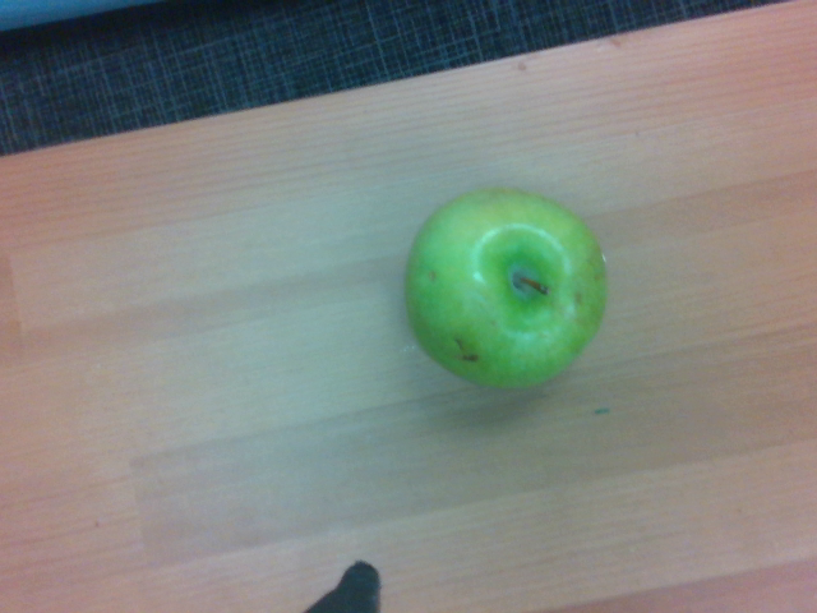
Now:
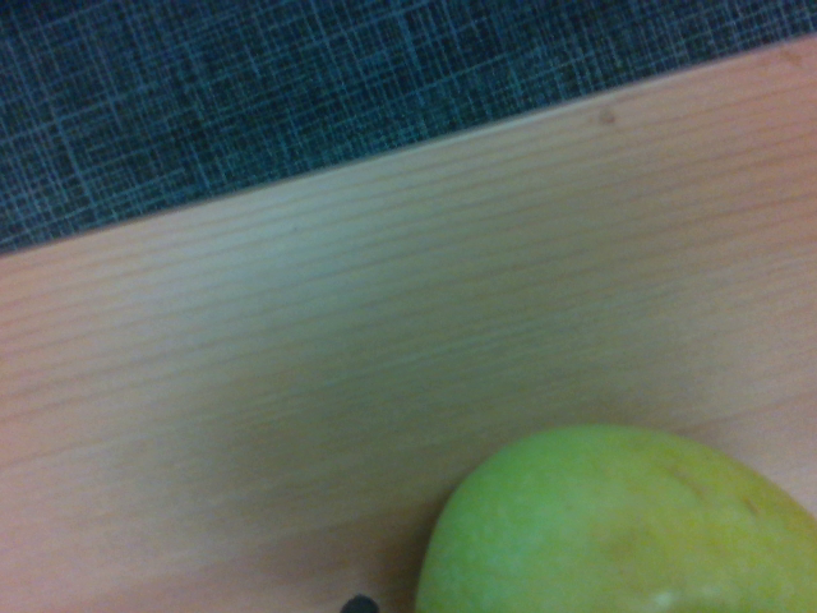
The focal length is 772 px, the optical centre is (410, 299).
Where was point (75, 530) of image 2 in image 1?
[255, 257]
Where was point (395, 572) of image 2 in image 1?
[397, 290]
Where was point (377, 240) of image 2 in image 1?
[401, 138]
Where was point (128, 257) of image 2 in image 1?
[291, 137]
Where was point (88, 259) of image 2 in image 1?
[274, 137]
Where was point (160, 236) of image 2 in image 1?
[307, 128]
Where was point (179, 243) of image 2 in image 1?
[314, 131]
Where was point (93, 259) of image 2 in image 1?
[277, 137]
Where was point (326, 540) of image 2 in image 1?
[366, 274]
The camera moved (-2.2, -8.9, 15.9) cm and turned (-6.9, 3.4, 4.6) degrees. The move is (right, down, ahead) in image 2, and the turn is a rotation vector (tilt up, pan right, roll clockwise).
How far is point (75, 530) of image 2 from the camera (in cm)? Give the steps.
In image 1: (255, 257)
Lens distortion: small
Without the rotation = (255, 257) rotated by (6.9, -3.4, -4.6) degrees = (198, 176)
Shift in y = 176 − 530 = -354 px
Pixels from centre = 176 − 299 = -123 px
Depth = (focal length × move down − pixels from centre × move ahead) / shift = (772 × (-8.9) − (-123) × 15.9) / (-354) = (-6870.8 − (-1955.7)) / (-354) = -4915.1 / (-354) = 13.9 cm
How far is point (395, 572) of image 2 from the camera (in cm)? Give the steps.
In image 1: (397, 290)
Lens distortion: small
Without the rotation = (397, 290) rotated by (6.9, -3.4, -4.6) degrees = (346, 199)
Shift in y = 199 − 572 = -373 px
Pixels from centre = 199 − 299 = -100 px
Depth = (focal length × move down − pixels from centre × move ahead) / shift = (772 × (-8.9) − (-100) × 15.9) / (-373) = (-6870.8 − (-1590)) / (-373) = -5280.8 / (-373) = 14.2 cm
